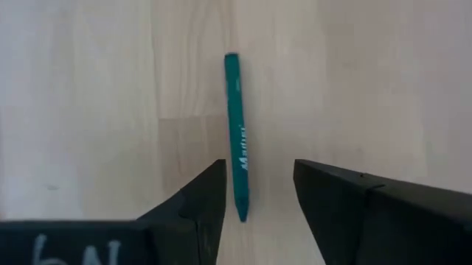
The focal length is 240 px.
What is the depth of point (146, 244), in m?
0.035
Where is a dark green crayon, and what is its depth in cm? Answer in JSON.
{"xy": [237, 136], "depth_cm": 13.0}
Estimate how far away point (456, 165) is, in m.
0.131
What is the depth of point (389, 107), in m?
0.132
